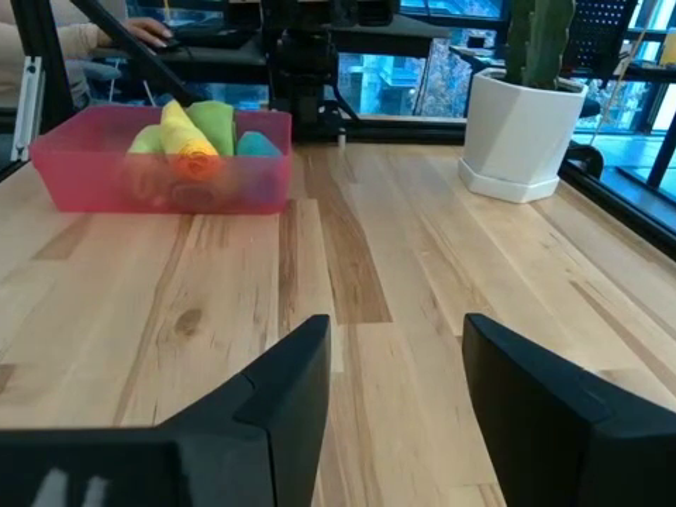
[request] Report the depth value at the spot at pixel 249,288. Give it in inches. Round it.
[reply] 15 inches
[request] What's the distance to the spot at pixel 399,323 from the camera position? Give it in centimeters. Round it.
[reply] 35 centimeters
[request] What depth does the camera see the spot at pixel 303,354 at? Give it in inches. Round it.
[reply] 3 inches
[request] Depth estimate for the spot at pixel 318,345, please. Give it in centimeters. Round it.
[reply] 9 centimeters
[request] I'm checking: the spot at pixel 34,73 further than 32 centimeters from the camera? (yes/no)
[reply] yes
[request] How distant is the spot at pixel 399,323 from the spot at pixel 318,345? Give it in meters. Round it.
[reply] 0.27 meters
